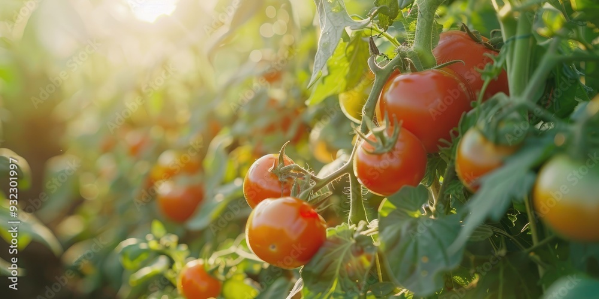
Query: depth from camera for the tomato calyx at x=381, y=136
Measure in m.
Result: 0.593 m
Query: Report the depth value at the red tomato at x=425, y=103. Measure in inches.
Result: 23.9 in
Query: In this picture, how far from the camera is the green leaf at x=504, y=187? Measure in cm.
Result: 47.1 cm
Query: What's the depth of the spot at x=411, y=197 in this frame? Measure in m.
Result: 0.585 m
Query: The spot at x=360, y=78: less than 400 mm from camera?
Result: No
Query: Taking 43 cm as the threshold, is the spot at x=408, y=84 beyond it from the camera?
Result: Yes
